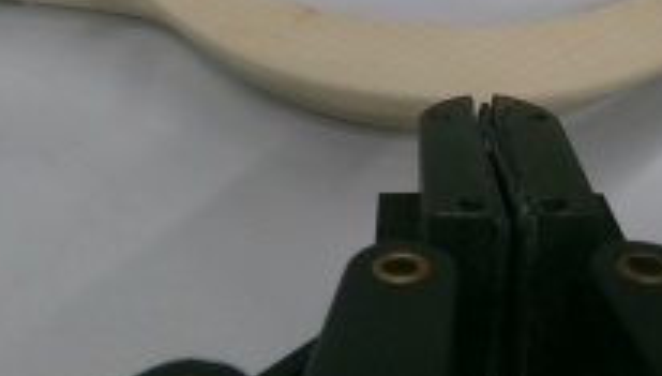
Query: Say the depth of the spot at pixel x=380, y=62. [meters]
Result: 0.127
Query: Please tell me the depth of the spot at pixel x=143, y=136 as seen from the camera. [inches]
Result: 6.0
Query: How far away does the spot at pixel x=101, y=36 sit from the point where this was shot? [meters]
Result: 0.163
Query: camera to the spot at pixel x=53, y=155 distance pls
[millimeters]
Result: 152
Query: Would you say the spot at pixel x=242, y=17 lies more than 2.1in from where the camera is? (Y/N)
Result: Y
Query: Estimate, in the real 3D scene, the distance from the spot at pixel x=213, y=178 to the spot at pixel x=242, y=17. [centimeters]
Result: 3.3
